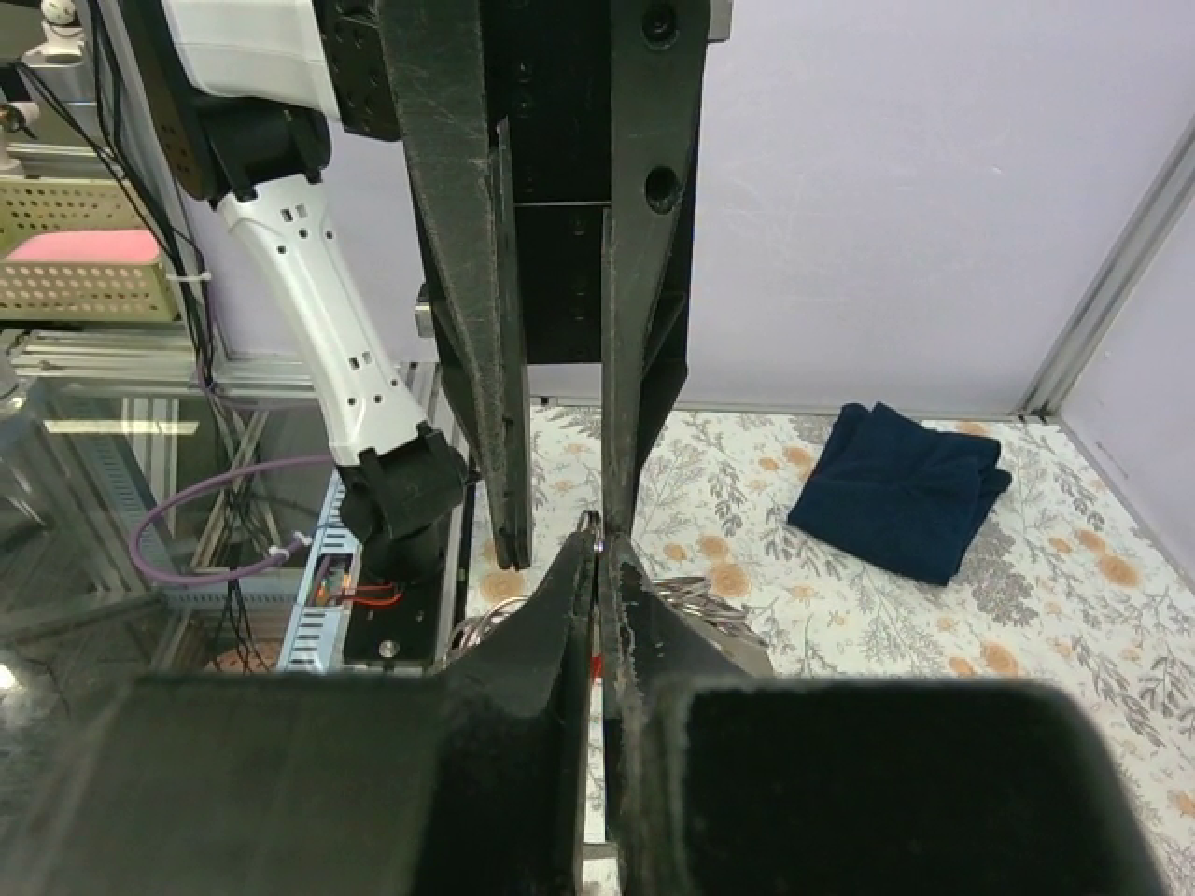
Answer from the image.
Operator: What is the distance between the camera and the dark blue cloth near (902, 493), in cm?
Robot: 72.1 centimetres.
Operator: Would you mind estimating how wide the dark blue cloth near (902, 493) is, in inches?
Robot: 6.7 inches.
